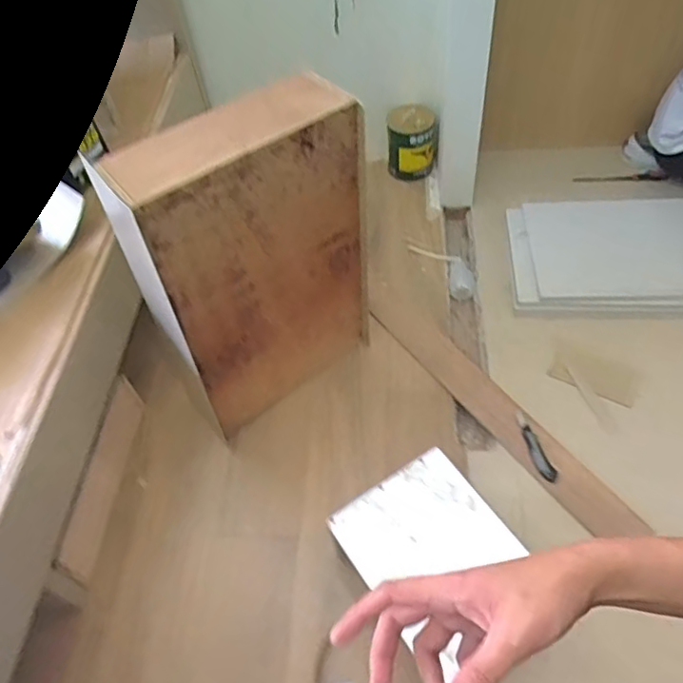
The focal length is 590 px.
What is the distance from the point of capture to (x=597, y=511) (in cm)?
131.9

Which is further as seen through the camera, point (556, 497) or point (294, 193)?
point (556, 497)

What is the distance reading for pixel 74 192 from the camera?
55.11 inches

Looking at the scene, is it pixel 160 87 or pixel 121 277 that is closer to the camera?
pixel 121 277

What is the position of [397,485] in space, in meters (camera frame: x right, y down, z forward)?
(0.116, 0.299, 1.228)

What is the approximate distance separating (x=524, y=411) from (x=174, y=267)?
907mm

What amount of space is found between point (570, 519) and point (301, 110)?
1.03 metres

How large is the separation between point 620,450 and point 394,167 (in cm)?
122.7

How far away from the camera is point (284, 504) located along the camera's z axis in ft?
4.54

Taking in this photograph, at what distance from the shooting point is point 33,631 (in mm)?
1235

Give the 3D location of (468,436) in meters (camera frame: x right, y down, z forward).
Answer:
(0.319, 0.238, 1.487)

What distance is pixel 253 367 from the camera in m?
1.42

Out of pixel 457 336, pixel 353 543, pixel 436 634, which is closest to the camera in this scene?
pixel 436 634

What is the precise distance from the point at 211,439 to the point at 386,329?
1.871 feet

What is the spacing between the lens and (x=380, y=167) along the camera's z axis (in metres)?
2.10

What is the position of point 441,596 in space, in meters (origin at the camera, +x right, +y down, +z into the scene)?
(0.061, 0.154, 0.358)

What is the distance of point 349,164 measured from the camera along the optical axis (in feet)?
3.95

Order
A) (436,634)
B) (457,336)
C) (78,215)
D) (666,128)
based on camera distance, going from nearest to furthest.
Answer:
(436,634) → (78,215) → (457,336) → (666,128)

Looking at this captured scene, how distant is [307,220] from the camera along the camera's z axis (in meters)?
1.26

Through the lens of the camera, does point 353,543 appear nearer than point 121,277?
Yes

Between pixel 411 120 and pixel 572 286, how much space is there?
841 millimetres

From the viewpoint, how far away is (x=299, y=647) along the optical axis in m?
1.26

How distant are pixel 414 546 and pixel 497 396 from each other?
0.50 metres
